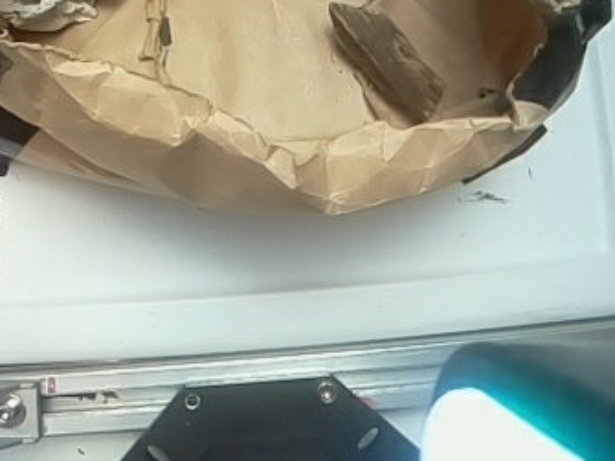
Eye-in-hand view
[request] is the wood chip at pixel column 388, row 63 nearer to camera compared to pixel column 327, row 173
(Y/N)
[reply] N
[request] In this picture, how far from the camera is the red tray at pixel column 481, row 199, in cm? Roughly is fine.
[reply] I don't see any red tray in this image.
